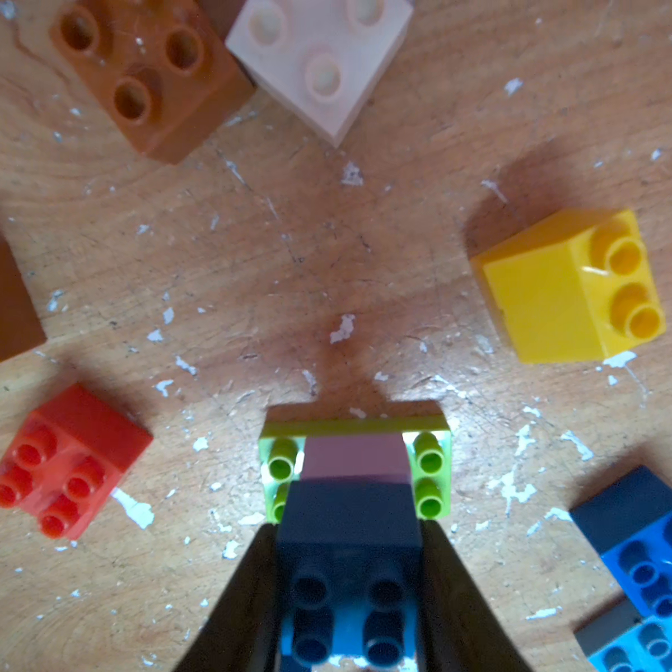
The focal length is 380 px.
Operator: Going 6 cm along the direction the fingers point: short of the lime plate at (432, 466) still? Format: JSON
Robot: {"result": false}
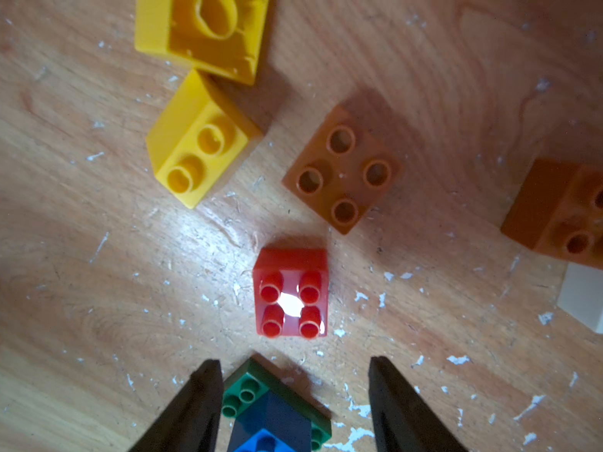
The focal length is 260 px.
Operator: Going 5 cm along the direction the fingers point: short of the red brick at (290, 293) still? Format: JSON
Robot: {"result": false}
